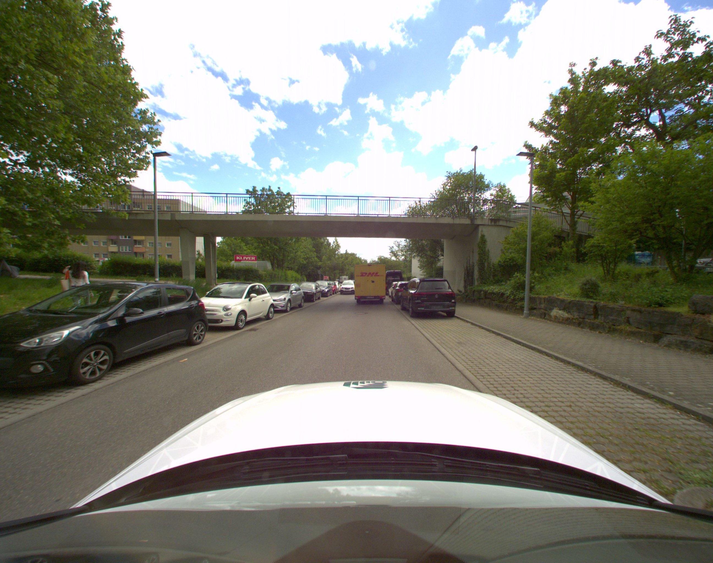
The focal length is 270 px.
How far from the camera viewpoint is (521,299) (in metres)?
11.3

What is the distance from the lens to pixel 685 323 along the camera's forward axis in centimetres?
541

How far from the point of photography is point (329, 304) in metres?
18.6

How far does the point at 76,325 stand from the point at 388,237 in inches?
730

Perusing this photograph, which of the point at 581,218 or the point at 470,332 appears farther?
the point at 581,218

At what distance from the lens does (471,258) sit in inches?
719

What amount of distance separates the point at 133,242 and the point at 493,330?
242ft

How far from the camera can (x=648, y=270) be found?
9.20 metres

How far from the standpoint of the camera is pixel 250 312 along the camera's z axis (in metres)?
9.16

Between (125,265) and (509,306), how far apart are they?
2839 cm

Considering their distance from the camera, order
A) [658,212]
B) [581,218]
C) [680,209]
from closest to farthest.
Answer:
[680,209], [658,212], [581,218]

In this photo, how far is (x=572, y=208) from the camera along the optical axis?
53.3ft

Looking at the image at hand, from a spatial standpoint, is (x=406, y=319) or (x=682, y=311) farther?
(x=406, y=319)

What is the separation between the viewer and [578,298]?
27.1 ft

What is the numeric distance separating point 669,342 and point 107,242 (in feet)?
263

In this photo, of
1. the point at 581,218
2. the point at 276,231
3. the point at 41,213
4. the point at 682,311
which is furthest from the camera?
the point at 276,231

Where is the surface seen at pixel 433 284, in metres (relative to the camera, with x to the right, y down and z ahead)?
(3.33, 0.22, 12.34)

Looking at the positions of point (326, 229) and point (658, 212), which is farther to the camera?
point (326, 229)

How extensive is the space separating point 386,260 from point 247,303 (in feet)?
144

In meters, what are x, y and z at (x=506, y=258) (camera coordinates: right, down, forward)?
(8.09, -1.16, 14.91)

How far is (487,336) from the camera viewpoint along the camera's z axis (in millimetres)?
7039

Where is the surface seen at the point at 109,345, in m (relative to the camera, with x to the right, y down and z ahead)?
(-4.07, 1.04, 4.31)

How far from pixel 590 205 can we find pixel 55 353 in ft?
43.8
